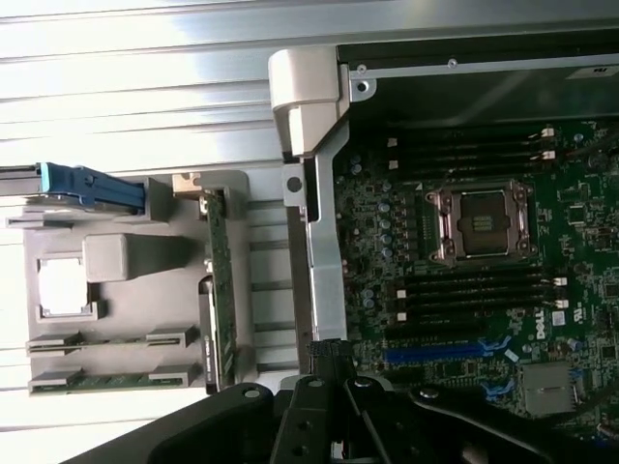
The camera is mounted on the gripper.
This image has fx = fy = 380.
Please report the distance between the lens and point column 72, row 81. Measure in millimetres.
The depth of point column 72, row 81 is 371 millimetres.
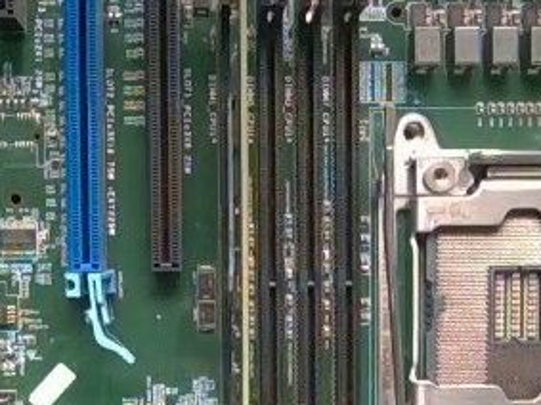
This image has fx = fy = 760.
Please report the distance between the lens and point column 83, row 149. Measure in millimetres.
The depth of point column 83, row 149 is 196 millimetres.
